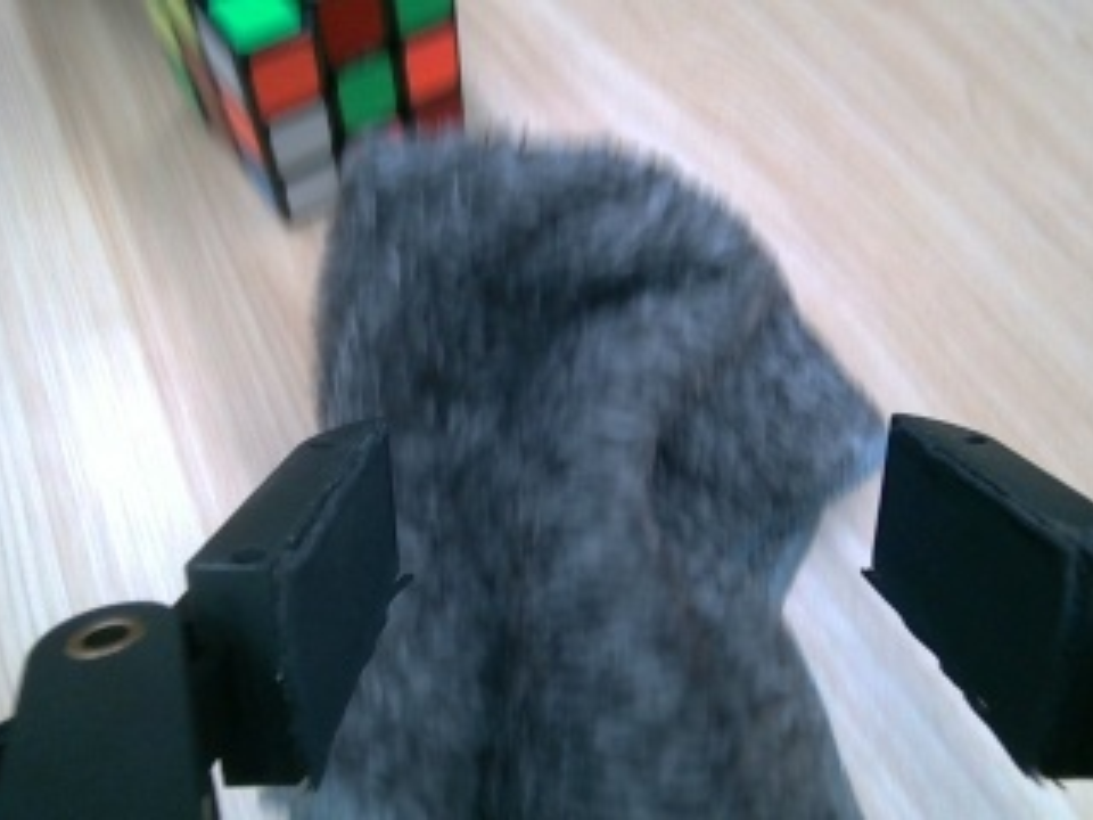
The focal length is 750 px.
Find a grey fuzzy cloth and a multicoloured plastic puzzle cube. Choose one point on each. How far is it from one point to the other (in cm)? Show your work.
Grey fuzzy cloth: at (698, 466), depth ≈ 15.4 cm
Multicoloured plastic puzzle cube: at (309, 76), depth ≈ 16.9 cm
Difference in the image plane ≈ 12.3 cm
Depth difference = 16.9 − 15.4 = 1.5 cm
Distance = √(difference in the image plane² + depth difference²) = √(12.3² + 1.5²) = 12.4 cm
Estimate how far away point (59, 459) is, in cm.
16.3
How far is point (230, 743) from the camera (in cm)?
6.6
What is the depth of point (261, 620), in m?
0.06
